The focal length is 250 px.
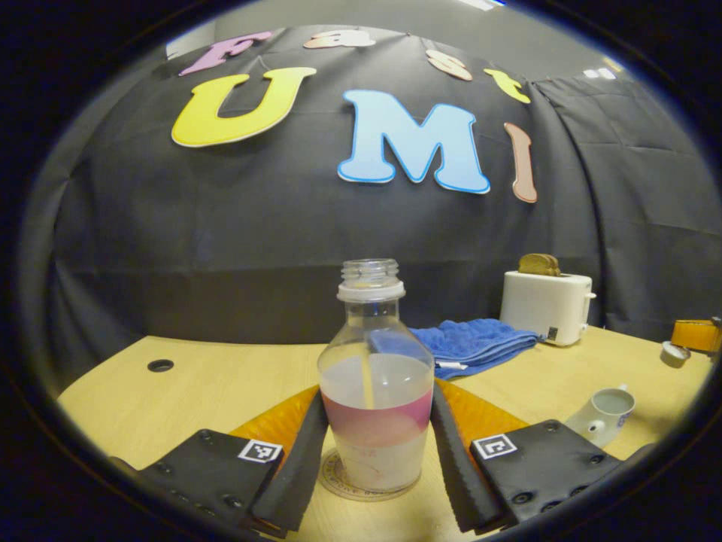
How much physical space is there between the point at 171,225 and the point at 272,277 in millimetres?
284

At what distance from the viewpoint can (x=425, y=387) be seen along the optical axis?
3.95 inches

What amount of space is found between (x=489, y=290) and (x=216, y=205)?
0.697 m

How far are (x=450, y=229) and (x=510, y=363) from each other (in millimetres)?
360

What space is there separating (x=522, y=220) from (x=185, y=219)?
0.889m

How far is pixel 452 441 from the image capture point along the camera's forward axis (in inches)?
2.64

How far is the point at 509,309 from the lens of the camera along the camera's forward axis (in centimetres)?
53.5

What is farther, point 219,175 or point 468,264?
point 468,264

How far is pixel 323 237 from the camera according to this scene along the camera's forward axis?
477 millimetres

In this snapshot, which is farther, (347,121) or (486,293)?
(486,293)

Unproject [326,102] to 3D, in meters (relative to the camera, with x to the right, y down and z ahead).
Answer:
(-0.089, -0.471, 0.448)

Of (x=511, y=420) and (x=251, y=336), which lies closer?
(x=511, y=420)

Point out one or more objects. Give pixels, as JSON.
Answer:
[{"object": "white teapot", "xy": [604, 414]}, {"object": "uncapped clear water bottle", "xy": [377, 406]}, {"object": "round coaster", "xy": [341, 482]}]

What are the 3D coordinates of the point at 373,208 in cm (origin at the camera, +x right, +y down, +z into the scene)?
(2.5, -14.8, 49.0)

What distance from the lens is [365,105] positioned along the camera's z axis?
0.455 m

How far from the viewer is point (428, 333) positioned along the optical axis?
0.470m

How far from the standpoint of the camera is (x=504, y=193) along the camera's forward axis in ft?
1.876

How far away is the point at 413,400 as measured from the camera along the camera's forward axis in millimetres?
95
